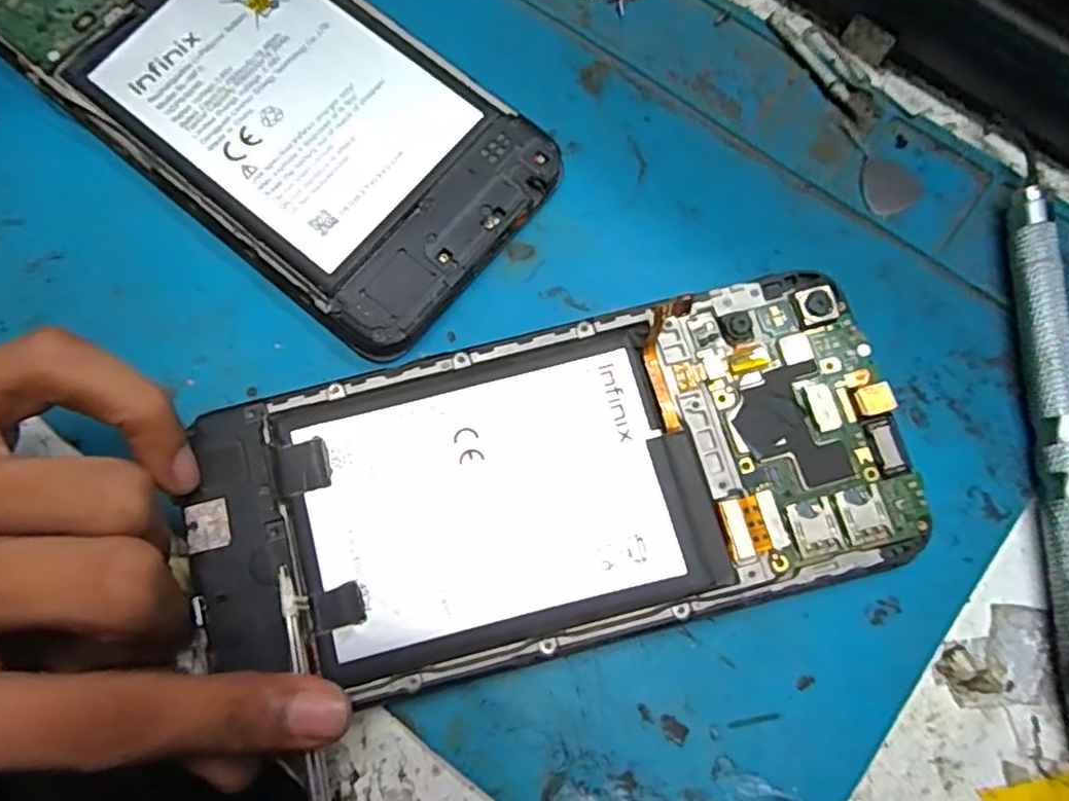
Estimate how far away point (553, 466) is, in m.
0.14
